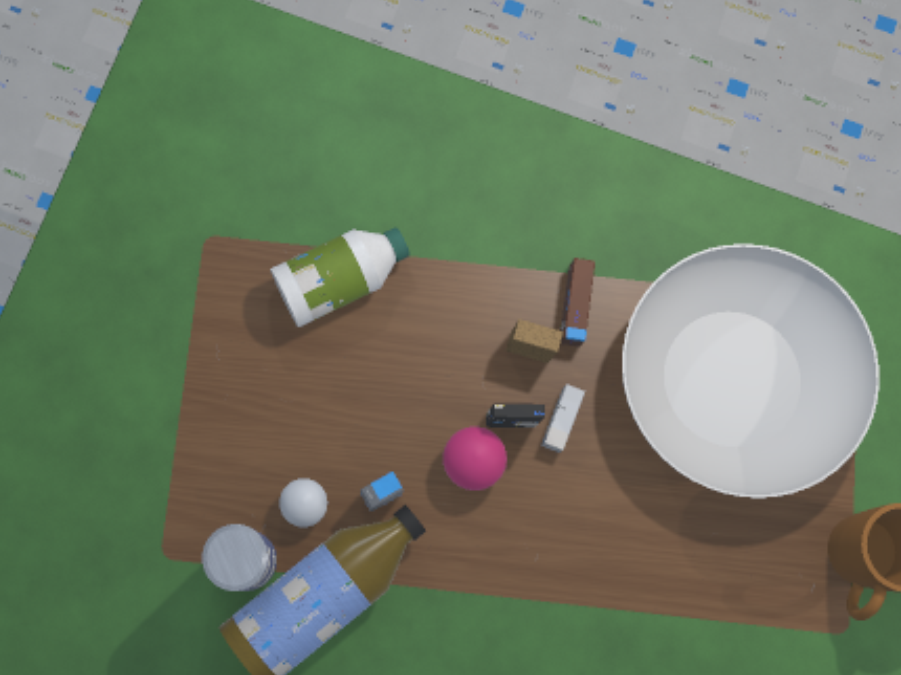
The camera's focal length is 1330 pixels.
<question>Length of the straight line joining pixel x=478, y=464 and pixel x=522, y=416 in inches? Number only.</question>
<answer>2</answer>
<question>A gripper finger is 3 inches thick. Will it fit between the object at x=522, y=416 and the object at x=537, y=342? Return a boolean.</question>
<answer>False</answer>
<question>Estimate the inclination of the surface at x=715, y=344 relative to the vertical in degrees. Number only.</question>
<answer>90</answer>
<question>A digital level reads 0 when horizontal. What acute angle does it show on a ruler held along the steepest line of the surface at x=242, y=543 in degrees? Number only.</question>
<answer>1</answer>
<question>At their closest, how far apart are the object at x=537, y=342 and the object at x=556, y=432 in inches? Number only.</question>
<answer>1</answer>
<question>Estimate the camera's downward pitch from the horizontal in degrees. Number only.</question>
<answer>79</answer>
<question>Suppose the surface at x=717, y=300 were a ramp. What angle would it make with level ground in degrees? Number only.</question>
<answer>37</answer>
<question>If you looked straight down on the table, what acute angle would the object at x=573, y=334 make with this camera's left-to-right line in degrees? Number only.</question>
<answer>82</answer>
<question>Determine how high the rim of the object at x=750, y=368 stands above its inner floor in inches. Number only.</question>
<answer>2</answer>
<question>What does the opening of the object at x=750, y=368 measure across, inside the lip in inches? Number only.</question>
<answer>9</answer>
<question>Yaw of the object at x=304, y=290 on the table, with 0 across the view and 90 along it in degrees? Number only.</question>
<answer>27</answer>
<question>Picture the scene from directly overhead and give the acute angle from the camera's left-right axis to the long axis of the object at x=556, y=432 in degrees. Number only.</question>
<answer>69</answer>
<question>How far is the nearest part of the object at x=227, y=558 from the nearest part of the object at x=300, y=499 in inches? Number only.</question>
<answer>1</answer>
